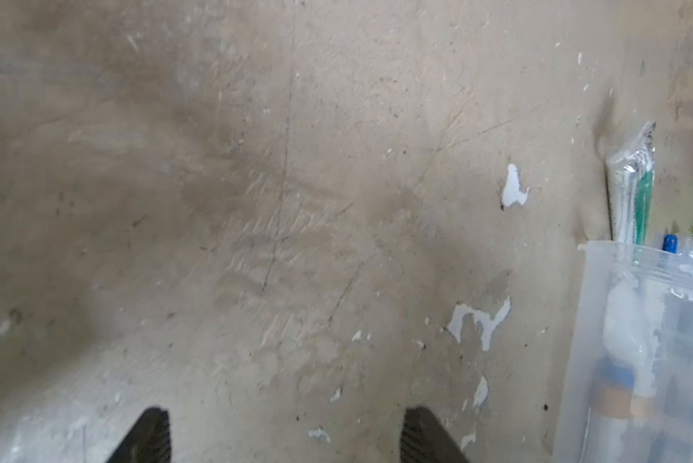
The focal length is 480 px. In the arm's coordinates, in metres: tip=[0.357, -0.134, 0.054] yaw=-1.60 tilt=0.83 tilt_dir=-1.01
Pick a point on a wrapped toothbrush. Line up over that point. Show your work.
Wrapped toothbrush: at (634, 187)
Where the gripper would land: (187, 366)
Gap right in the picture ~ 0.340 m
Gap up in the picture ~ 0.026 m
Picture right, in the arm's axes = (cos(yaw), sin(yaw)) = (cos(-1.60), sin(-1.60)) = (-0.029, -1.000)
Picture up, in the arm's axes = (-sin(yaw), cos(yaw)) = (1.000, -0.029)
Move = gap right * picture right + gap up * picture up = 0.340 * (-0.029, -1.000) + 0.026 * (1.000, -0.029) = (0.016, -0.341) m
New position = tip + move = (0.357, -0.134) + (0.016, -0.341) = (0.373, -0.475) m
Length of the move = sqrt(0.016**2 + (-0.341)**2) = 0.341 m
Lined up already (within 0.02 m)? 0.341 >= 0.02, so no
